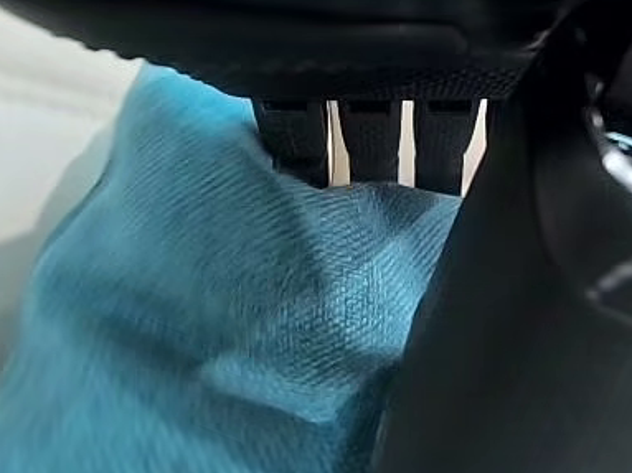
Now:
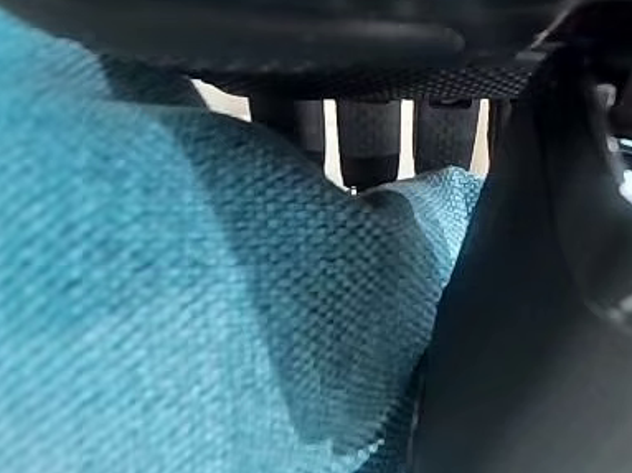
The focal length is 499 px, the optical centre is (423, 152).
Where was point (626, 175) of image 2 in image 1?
moved
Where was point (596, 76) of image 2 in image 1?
on the gripper
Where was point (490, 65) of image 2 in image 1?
on the gripper
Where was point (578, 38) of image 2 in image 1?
on the gripper
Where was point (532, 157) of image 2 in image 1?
on the gripper
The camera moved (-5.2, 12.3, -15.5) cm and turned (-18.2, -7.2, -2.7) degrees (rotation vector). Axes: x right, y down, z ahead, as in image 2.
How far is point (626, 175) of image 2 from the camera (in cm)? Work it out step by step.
In image 1: it moved, so can't triangulate
Estimated depth ≈ 5.8 cm
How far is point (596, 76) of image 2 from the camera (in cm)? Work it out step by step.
In image 1: it moves with the camera, so can't triangulate
Estimated depth ≈ 6.1 cm
